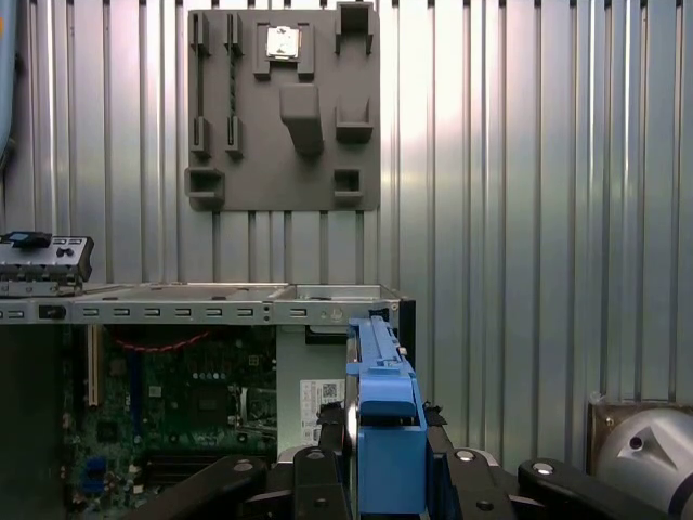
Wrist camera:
### Can you measure the point at (257, 380) to the disk at (384, 367)? Round it.
13 inches.

### Can you measure the point at (356, 252) to the point at (404, 187)? Round it.
4 inches.

### Can you measure the point at (123, 191) to the point at (157, 406)? Round it.
9 inches.

### Can you measure the point at (95, 139) to the point at (221, 389)? Round it.
12 inches.

### How far away does the point at (95, 139) sit from the point where this was shot? Round it.
18 inches.

### Compared with the disk at (384, 367), is the point at (356, 252) closer to the camera? Write 1 for yes and 0 for no.
0

### Along the viewing direction, how far away is the point at (221, 389)? Round it.
18 inches.

